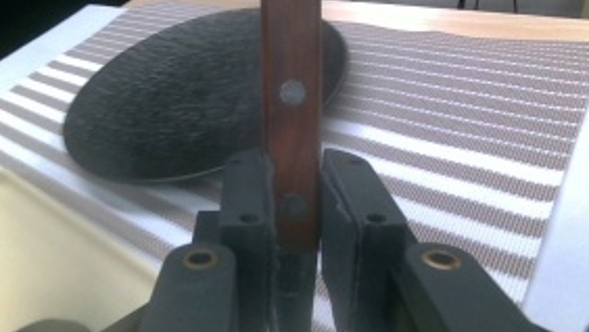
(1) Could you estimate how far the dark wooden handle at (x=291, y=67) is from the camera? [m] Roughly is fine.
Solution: 0.09 m
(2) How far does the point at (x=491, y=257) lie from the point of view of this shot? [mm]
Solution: 203 mm
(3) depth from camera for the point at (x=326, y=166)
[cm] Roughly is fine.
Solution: 9 cm
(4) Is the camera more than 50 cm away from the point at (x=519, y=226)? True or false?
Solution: false
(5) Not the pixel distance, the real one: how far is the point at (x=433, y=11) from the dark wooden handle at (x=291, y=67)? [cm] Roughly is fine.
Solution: 37 cm
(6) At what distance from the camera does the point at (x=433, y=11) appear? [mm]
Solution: 413 mm
